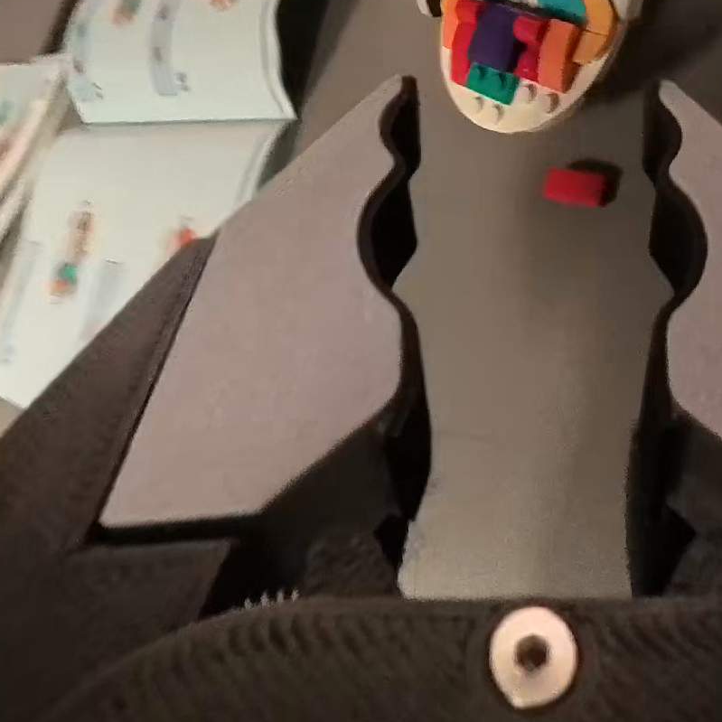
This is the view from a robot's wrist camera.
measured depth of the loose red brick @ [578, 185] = 17 cm
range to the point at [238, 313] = 9 cm
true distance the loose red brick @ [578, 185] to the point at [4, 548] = 14 cm
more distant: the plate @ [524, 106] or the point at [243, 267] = The plate @ [524, 106]
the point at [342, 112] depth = 25 cm
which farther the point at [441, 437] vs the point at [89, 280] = The point at [89, 280]
